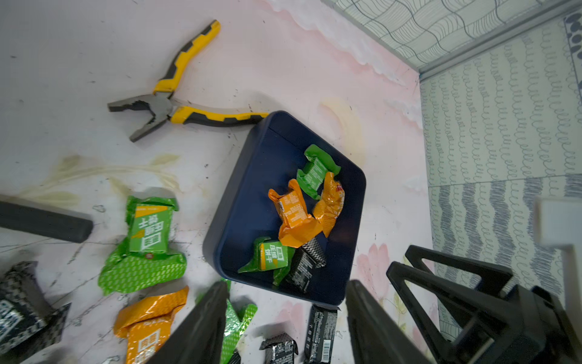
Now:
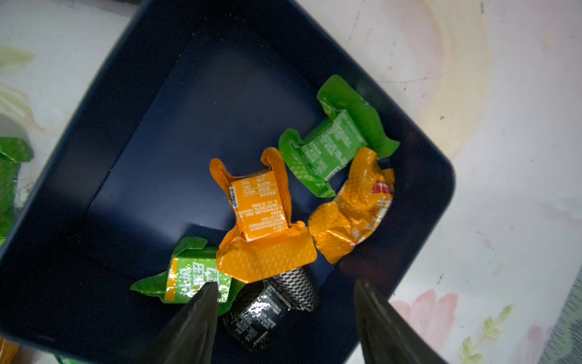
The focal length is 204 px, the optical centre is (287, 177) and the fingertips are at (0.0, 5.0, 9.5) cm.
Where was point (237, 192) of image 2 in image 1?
[282, 203]
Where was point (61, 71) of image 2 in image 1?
[191, 161]
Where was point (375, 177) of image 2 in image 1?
[335, 184]
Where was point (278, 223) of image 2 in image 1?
[302, 215]
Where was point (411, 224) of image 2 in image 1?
[355, 202]
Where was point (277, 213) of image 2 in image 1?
[301, 210]
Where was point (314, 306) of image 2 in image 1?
[325, 261]
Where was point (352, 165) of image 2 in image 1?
[324, 181]
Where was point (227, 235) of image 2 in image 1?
[280, 227]
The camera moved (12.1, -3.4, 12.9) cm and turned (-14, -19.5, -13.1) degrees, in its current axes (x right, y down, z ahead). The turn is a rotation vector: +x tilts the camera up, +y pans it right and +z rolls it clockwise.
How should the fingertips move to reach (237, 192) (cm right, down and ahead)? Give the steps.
Match in image 1: (282, 203)
Lens distortion: small
Without the rotation = (282, 203) rotated by (14, 19.5, 13.1) degrees = (353, 159)
Parallax in x = 353 − 237 = 116 px
Pixels from centre = 353 − 287 = 66 px
Depth = (focal length × move right − pixels from centre × move ahead) ÷ parallax = (204 × 12.1 − 66 × 12.9) ÷ 116 = (2468.4 − 851.4) ÷ 116 = 1617 ÷ 116 = 13.9 cm
Right of the camera = (x − centre x) × depth ÷ focal length = (237 − 287) × 13.9 ÷ 204 = -3.4 cm
Down from the camera = (y − centre y) × depth ÷ focal length = (192 − 177) × 13.9 ÷ 204 = 1.0 cm
From the fingertips = (right, down, depth) − fingertips = (-3.4, 1.0, 13.9) − (0.0, 5.0, 9.5) = (-3.4, -4.0, 4.4) cm
Would closing now pinch that exact spot? no
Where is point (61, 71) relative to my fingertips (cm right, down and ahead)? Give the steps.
Match in image 1: (191, 161)
Lens distortion: small
Without the rotation = (191, 161) rotated by (14, 19.5, 13.1) degrees = (275, 99)
Parallax in x = 275 − 61 = 214 px
Pixels from centre = 275 − 287 = -12 px
Depth = (focal length × move right − pixels from centre × move ahead) ÷ parallax = (204 × 12.1 − (-12) × 12.9) ÷ 214 = (2468.4 − (-154.8)) ÷ 214 = 2623.2 ÷ 214 = 12.3 cm
Right of the camera ≈ -13.6 cm
Down from the camera ≈ -5.9 cm
From the fingertips = (right, down, depth) − fingertips = (-13.6, -5.9, 12.3) − (0.0, 5.0, 9.5) = (-13.6, -10.9, 2.8) cm
Would closing now pinch that exact spot? no
